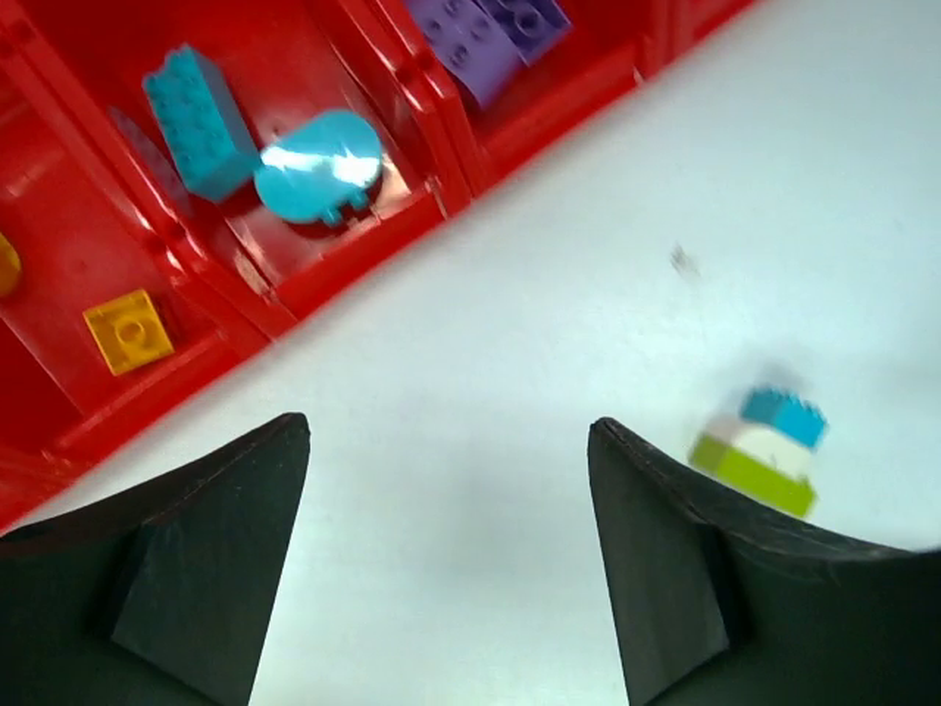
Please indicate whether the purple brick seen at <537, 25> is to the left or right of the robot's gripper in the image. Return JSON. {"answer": "right"}
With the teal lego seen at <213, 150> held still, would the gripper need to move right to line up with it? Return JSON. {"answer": false}
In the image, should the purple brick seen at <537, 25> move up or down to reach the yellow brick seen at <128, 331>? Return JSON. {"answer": "down"}
